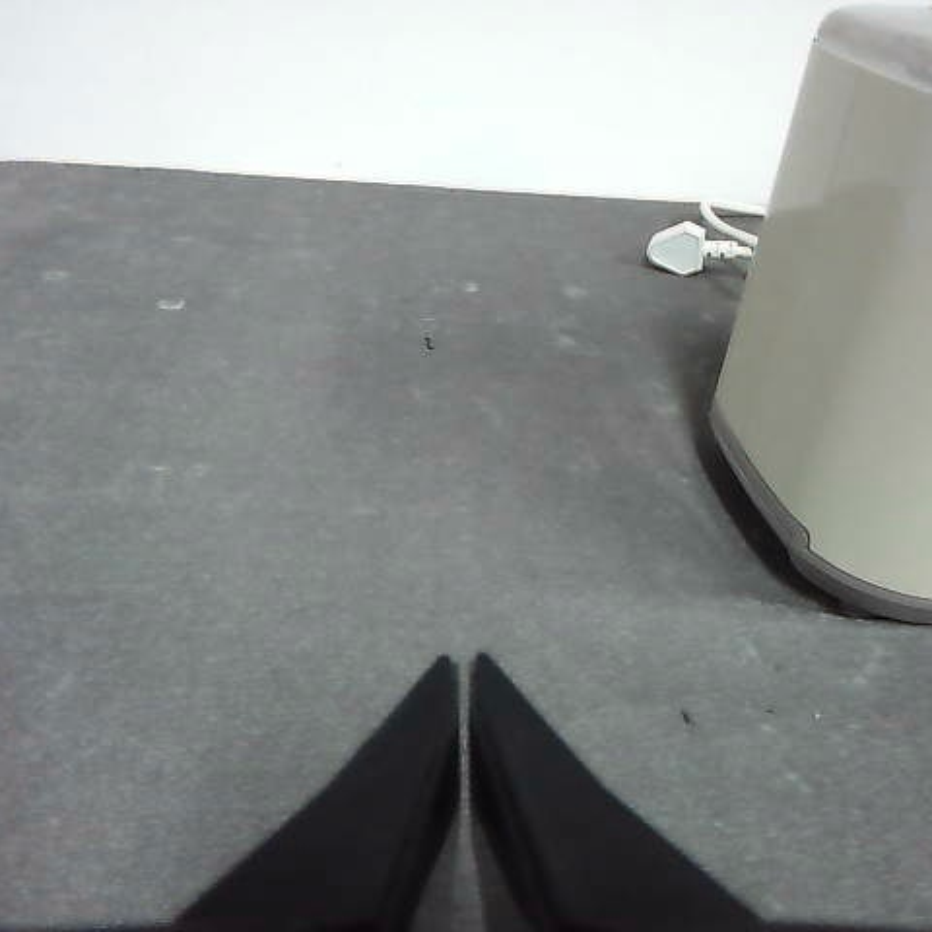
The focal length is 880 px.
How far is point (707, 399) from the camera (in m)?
0.451
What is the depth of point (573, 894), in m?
0.070
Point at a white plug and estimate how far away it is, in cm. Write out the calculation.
Pixel: (680, 247)
Edges: (690, 221), (703, 266)
Apparent size = √((703 - 690)² + (266 - 221)²) = 47 px
Real size ≈ 3.0 cm
Distance = focal length · real size / apparent size = 880 · 3.0 / 47 = 56.2 cm
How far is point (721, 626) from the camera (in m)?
0.310
